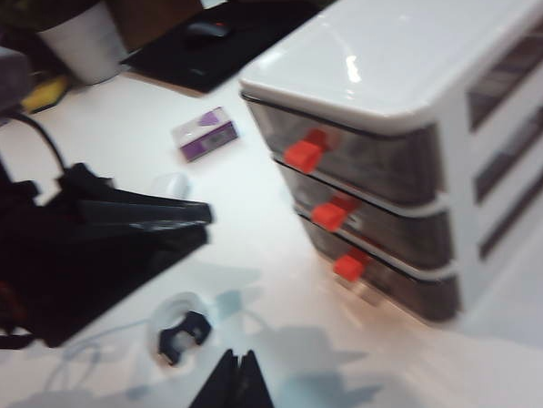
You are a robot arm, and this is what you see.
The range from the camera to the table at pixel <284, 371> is 276 mm.
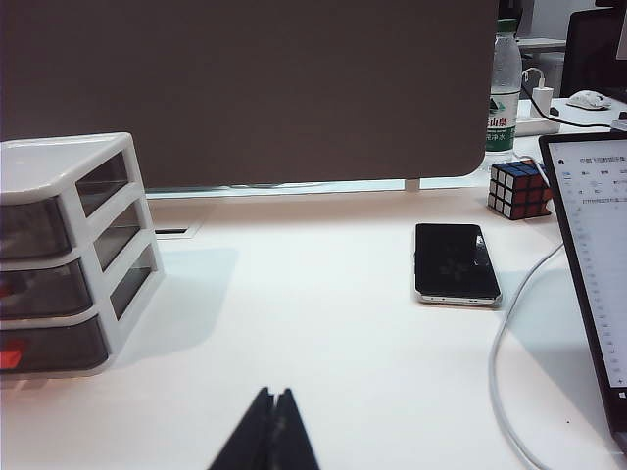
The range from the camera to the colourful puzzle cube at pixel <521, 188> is 548 mm.
